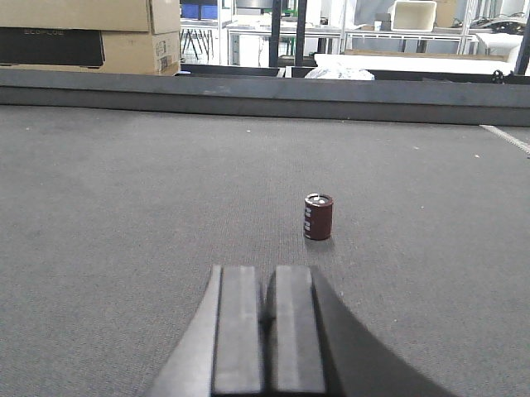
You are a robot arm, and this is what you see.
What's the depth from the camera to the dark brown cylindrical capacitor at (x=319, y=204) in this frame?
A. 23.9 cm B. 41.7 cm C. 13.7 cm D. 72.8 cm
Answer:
B. 41.7 cm
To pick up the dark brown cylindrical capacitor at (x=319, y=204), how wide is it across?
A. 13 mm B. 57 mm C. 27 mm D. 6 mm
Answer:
C. 27 mm
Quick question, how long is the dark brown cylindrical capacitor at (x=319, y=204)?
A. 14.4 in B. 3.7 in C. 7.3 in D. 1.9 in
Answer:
D. 1.9 in
